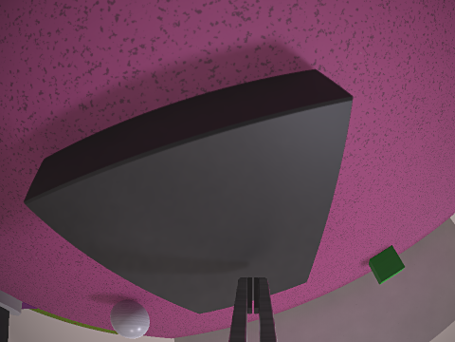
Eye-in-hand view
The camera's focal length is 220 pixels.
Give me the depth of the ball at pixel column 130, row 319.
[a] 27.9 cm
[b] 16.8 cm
b
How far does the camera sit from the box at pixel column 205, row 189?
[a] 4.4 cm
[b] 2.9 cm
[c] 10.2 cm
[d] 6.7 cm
d
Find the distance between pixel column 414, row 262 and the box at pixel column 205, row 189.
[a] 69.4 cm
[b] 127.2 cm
a
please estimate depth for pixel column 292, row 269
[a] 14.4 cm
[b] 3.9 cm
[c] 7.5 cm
a
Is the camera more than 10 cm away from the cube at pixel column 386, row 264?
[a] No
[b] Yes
b
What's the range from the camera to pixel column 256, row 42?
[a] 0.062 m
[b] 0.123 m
a
